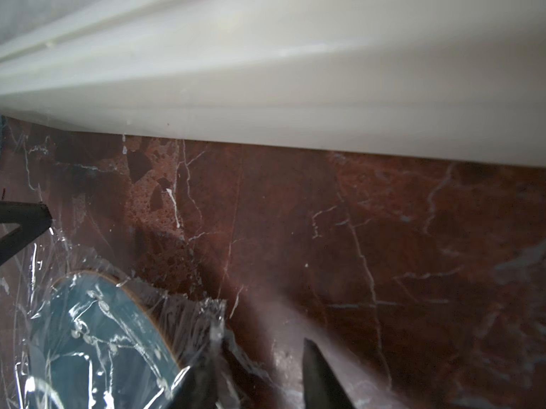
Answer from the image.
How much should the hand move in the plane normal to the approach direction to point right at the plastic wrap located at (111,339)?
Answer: Left: 3.3 in, then down: 1.3 in.
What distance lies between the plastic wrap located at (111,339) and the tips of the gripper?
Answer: 3.7 in.
